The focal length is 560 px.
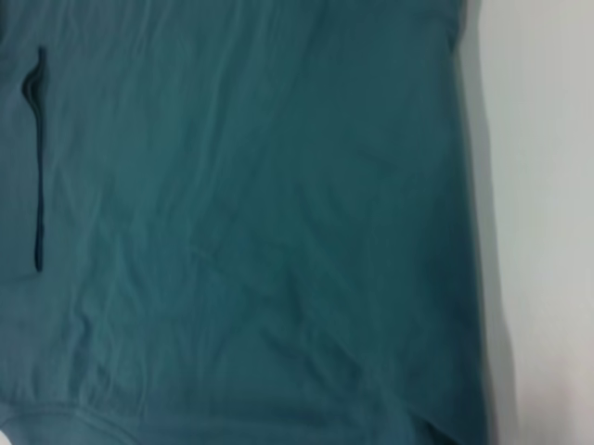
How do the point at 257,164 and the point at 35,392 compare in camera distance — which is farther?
the point at 35,392

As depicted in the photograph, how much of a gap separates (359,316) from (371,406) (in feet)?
0.12

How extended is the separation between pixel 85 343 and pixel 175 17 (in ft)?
0.71

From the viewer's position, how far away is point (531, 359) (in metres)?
0.21

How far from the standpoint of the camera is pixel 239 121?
0.31 metres

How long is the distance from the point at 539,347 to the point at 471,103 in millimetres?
101

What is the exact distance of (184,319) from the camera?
31.3 centimetres

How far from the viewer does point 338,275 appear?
10.13 inches

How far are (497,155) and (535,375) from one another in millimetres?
86

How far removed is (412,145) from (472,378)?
0.10 metres

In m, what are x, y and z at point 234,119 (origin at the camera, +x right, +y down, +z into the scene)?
(-0.038, -0.059, 0.314)

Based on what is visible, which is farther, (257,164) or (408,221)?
(257,164)

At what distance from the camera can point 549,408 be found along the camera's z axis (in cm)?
20.3

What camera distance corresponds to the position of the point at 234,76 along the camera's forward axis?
1.048 ft

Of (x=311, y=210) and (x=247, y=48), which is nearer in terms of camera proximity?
(x=311, y=210)

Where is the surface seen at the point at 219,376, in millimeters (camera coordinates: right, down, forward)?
(-43, 79, 291)

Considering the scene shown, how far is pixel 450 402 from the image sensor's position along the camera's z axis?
0.718ft

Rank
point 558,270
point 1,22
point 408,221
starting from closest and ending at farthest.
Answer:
point 558,270 → point 408,221 → point 1,22

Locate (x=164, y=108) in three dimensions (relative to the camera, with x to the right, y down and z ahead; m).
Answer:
(-0.087, -0.073, 0.354)

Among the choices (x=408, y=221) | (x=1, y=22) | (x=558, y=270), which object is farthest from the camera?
(x=1, y=22)

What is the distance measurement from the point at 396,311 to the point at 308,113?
109mm

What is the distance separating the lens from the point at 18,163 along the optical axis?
44.9 cm

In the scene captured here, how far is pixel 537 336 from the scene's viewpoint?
0.21 metres
